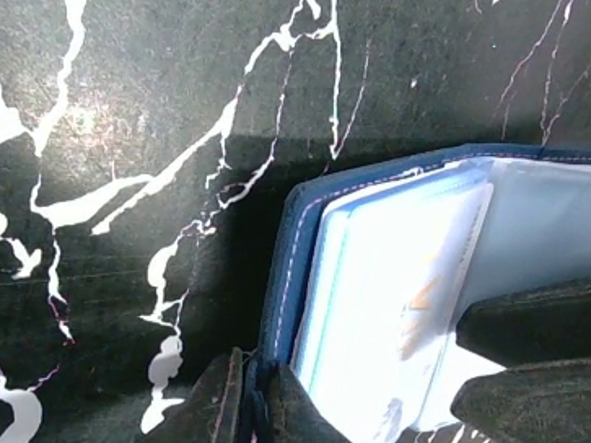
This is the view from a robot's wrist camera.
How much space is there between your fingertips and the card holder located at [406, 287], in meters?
0.05 metres
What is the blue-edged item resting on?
A black surface with white veins
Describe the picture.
A close-up shows a blue-edged holder with clear plastic sleeves on a black, white-veined marble-look surface, with dark gripper fingers at the edge.
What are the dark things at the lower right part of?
Gripper
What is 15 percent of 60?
9
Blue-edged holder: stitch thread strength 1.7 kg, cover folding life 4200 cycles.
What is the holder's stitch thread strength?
1.7 kg
